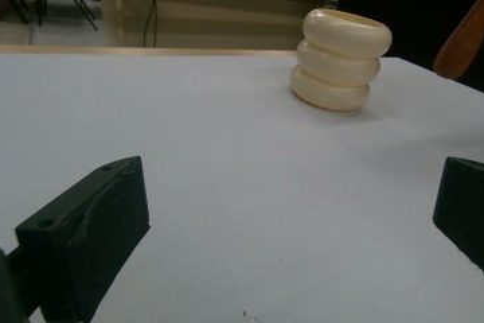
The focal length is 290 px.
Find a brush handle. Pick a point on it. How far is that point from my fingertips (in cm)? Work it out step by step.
Where the fingertips would meet: at (285, 166), depth ≈ 11.2 cm
Brush handle: at (456, 55), depth ≈ 27.8 cm
Forward = object depth − fingertip depth = 27.8 − 11.2 = 16.6 cm
Right of the fingertips ≈ 17.9 cm
Down from the fingertips ≈ -10.3 cm
Distance = √(forward² + right² + down²) = √(16.6² + 17.9² + (-10.3)²) = 26.5 cm
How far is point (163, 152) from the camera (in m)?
0.227
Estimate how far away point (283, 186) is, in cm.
22.1
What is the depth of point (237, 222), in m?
0.183
